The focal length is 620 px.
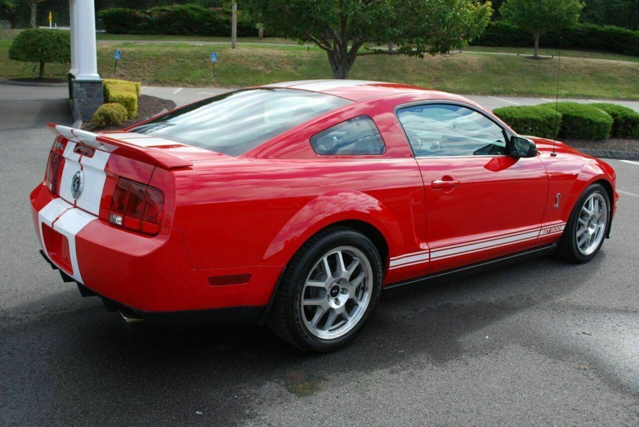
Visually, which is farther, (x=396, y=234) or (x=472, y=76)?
(x=472, y=76)

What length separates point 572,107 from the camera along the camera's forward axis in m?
14.0

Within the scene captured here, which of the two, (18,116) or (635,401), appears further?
(18,116)

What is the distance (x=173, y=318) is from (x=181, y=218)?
51 centimetres

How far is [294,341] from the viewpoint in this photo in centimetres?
346

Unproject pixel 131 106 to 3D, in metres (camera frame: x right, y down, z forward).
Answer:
(-4.06, -2.31, 13.52)

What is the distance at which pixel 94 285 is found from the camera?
3.15 m

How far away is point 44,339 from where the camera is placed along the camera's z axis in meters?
3.65

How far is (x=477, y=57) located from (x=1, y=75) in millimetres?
23944

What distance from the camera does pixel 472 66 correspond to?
3325 cm

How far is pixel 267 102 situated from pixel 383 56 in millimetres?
30350

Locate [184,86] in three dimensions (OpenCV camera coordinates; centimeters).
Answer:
(-572, -542, 2656)

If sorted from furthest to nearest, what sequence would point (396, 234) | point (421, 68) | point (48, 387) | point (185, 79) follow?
point (421, 68), point (185, 79), point (396, 234), point (48, 387)

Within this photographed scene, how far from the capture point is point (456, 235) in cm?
421

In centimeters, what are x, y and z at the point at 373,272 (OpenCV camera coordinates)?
(32, 35, 372)

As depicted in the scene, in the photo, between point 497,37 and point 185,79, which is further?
point 497,37

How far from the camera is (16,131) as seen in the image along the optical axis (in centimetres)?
1212

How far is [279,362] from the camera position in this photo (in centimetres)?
353

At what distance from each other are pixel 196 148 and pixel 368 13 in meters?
10.5

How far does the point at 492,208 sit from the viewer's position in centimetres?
440

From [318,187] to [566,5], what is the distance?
108 feet

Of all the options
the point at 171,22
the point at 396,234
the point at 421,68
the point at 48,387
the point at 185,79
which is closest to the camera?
the point at 48,387

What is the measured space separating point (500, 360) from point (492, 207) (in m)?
1.17
